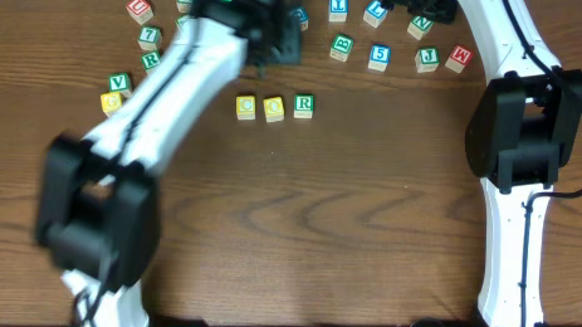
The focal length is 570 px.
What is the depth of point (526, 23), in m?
0.60
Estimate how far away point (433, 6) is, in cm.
84.4
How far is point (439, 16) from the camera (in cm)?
85.0
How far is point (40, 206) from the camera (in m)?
0.47
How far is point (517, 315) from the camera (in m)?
0.67
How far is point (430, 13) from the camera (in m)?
0.85
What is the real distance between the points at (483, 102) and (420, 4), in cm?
29.0
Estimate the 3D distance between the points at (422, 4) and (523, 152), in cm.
31.7
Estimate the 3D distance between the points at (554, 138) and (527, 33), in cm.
11.2
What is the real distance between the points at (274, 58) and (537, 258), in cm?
39.5
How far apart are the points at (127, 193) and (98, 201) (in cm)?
7.6
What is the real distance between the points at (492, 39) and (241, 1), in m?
0.27
